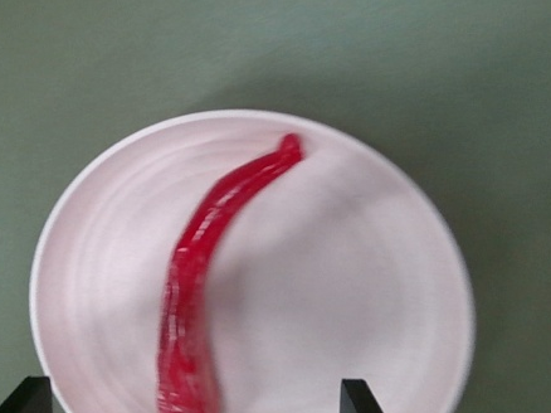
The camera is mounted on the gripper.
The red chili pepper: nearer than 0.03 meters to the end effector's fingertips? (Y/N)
N
